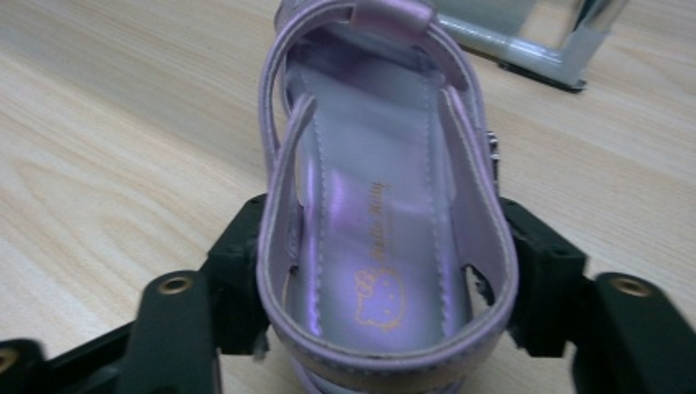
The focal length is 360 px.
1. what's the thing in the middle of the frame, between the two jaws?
A purple sandal
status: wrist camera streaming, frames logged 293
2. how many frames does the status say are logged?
293 frames
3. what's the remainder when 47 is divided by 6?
It's 5
4. Looking at this photo, what's the depth of the sandal located at 381,204? Measure in inches. No need to be exact. Don't use digits.
four inches
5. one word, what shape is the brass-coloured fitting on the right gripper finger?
Round
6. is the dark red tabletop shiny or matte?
It's not dark red, it's pale wood-grain
